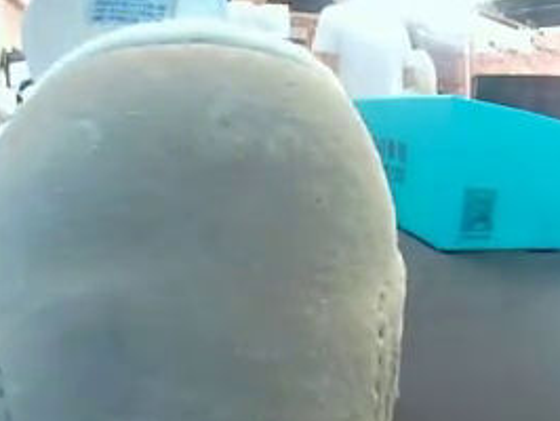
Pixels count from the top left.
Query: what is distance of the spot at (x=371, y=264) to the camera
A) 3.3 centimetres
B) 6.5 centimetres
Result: B)
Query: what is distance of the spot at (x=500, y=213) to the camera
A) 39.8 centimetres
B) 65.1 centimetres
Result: A)
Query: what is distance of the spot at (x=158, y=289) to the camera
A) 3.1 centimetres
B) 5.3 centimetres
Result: B)
